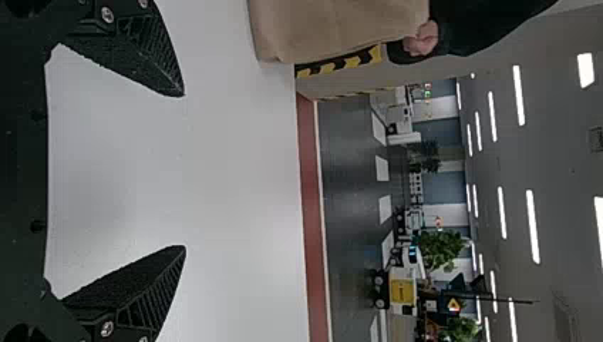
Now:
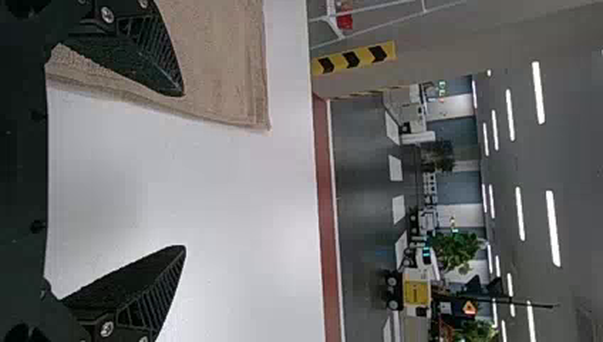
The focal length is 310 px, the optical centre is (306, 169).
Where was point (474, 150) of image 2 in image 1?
[458, 150]
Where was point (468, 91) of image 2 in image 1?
[453, 93]
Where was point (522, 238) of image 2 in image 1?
[504, 237]
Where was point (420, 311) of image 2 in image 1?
[406, 309]
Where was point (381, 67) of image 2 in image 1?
[368, 69]
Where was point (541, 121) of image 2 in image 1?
[521, 123]
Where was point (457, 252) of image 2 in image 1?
[442, 251]
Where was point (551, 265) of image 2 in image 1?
[531, 263]
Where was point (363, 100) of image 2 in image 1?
[350, 101]
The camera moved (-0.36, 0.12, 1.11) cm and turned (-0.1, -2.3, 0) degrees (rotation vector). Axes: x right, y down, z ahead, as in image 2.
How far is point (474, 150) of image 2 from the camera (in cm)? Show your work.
Same point in image 1: (458, 150)
Lens distortion: small
Without the rotation = (458, 150) rotated by (0.1, 2.3, 0) degrees = (474, 149)
Shift in y = 149 - 150 = -1 px, too small to triangulate
Estimated depth ≈ 1259.9 cm
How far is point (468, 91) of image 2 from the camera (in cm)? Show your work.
Same point in image 1: (453, 93)
Lens distortion: small
Without the rotation = (453, 93) rotated by (0.1, 2.3, 0) degrees = (469, 91)
Shift in x = 469 - 468 = 1 px, too small to triangulate
Estimated depth ≈ 1241.2 cm
